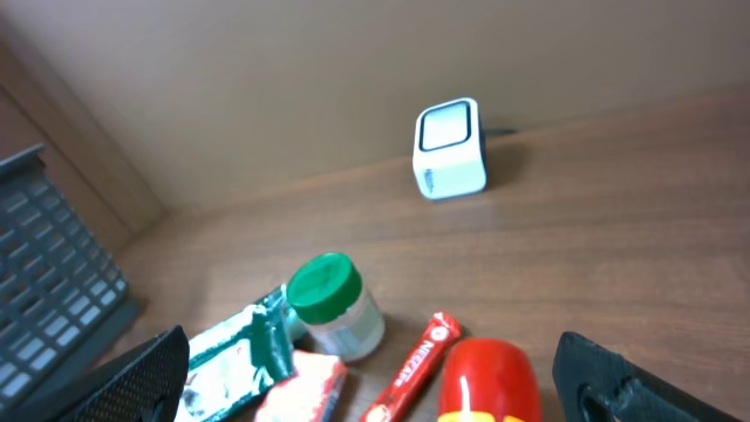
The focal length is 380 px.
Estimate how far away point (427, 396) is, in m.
0.294
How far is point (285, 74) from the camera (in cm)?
66.2
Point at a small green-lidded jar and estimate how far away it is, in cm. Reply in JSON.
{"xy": [329, 298], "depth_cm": 31.1}
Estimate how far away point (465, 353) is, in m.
0.239
